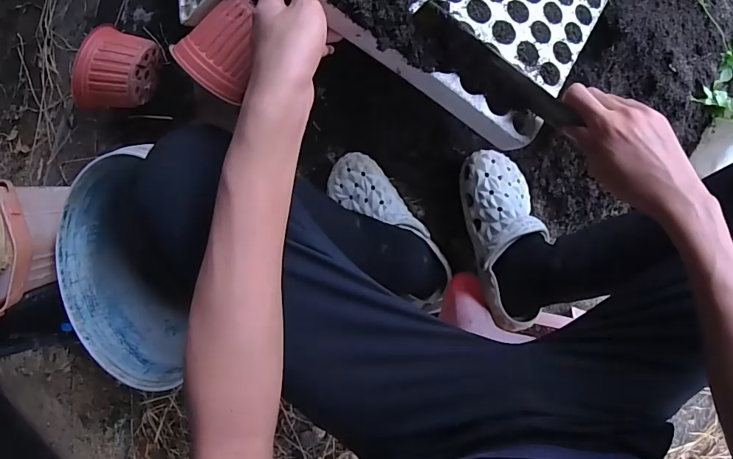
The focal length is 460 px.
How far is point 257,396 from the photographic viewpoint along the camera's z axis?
316mm

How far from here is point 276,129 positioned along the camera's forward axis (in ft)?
1.01

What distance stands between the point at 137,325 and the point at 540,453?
23.63 inches

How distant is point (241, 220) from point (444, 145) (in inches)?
19.42

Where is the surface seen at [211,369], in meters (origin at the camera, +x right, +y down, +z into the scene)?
(-0.116, 0.093, 0.305)

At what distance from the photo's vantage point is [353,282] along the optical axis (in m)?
0.41

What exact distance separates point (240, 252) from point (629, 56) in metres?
0.61

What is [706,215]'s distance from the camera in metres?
0.30

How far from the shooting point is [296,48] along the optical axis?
0.30 metres

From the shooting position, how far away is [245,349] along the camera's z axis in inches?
12.20

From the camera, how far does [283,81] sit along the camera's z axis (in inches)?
11.88

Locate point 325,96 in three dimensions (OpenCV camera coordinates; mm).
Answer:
(-80, -227, 765)

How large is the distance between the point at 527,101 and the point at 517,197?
0.29 metres

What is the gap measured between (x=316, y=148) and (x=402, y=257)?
0.29 meters

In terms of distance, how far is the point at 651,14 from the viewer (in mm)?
554

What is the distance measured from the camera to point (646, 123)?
0.34 metres

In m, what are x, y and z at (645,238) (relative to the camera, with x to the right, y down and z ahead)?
(0.324, 0.004, 0.463)
